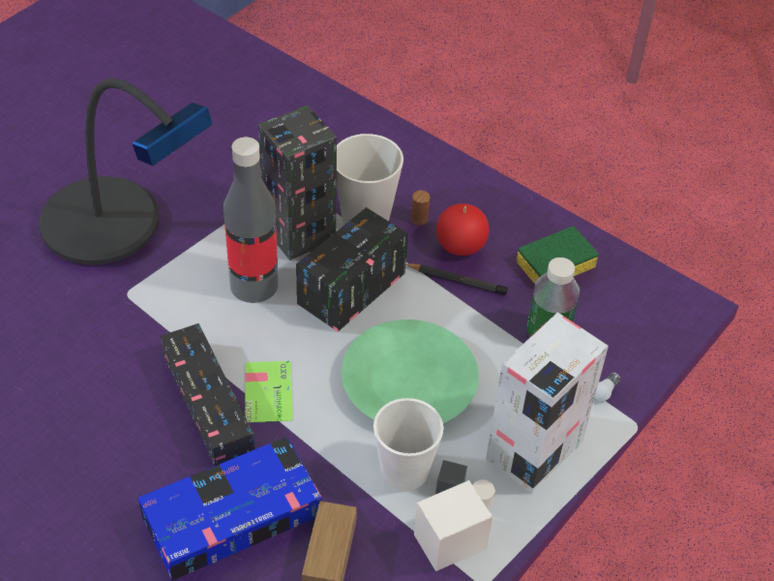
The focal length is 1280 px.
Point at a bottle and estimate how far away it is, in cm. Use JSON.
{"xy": [553, 294], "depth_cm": 146.6}
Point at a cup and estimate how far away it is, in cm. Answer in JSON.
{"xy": [406, 436], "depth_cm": 141.2}
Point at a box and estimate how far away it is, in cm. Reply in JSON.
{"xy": [545, 401], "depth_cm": 128.3}
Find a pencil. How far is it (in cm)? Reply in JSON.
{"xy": [460, 278], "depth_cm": 159.5}
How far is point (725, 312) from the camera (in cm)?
158.7
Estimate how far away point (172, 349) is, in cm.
146.9
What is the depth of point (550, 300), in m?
1.469
